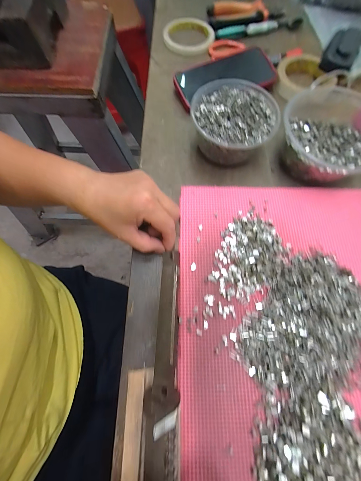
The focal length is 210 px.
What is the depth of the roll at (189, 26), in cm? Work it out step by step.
Edges: (162, 36), (215, 36)
Actual span parallel to the image plane ≈ 10.4 cm
Span in pixels = 215 - 162 = 53 px
Distance from the camera = focal length × actual span / span in pixels = 210 × 10.4 / 53 = 41.2 cm
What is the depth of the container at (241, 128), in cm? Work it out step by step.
Edges: (190, 115), (280, 115)
Actual span parallel to the image plane ≈ 12.6 cm
Span in pixels = 280 - 190 = 90 px
Distance from the camera = focal length × actual span / span in pixels = 210 × 12.6 / 90 = 29.4 cm
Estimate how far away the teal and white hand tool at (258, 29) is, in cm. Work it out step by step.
Edges: (215, 35), (302, 22)
Actual span parallel to the image plane ≈ 17.8 cm
Span in pixels = √((302 - 215)² + (35 - 22)²) = 88 px
Distance from the camera = focal length × actual span / span in pixels = 210 × 17.8 / 88 = 42.5 cm
